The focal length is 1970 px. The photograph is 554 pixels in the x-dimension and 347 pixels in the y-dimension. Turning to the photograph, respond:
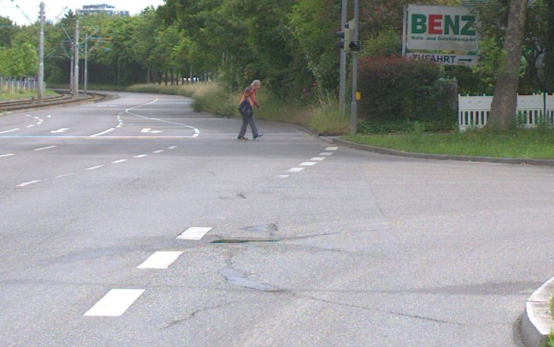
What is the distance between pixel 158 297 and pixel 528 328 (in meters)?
2.78

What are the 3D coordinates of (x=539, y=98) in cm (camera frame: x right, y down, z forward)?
(655, -186, 4907)

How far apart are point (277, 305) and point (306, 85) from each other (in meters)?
64.3

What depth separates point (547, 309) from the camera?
487 inches

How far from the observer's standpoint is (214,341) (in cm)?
1188

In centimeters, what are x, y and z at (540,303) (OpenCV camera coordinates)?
(185, 91, 1385)

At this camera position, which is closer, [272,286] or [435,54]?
[272,286]

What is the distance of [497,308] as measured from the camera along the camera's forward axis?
13.5 metres

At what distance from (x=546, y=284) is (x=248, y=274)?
7.75ft

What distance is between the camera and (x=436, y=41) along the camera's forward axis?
55073 mm

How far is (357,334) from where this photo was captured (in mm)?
12192

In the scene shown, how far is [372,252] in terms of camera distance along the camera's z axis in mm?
17493

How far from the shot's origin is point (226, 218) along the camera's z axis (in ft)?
72.2

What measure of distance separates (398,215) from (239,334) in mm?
10868

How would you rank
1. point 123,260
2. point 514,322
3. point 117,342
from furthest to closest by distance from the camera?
point 123,260
point 514,322
point 117,342

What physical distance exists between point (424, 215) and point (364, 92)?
32.8 meters

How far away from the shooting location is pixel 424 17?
55064 mm

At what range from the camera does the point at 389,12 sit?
191 feet

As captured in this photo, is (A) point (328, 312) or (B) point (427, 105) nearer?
(A) point (328, 312)

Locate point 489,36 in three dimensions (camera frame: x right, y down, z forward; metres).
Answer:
(5.93, -3.79, 54.92)

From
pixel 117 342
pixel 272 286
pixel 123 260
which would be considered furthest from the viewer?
pixel 123 260

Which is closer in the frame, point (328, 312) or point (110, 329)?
point (110, 329)

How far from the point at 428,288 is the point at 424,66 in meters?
39.2
